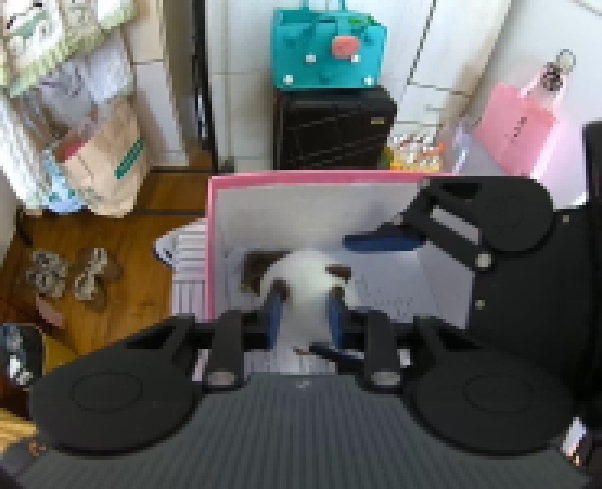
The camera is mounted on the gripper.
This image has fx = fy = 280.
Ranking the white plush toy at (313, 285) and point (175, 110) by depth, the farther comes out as point (175, 110).
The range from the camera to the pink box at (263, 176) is 6.9 inches.
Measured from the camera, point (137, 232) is 37.9 inches away.
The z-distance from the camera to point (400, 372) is 2.4 inches.
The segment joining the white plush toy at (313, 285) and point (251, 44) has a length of 31.9 inches.
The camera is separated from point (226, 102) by 33.2 inches.
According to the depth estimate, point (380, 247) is 6.6 inches from the camera.
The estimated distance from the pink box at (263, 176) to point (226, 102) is 31.9 inches.
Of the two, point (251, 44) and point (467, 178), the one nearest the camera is point (467, 178).
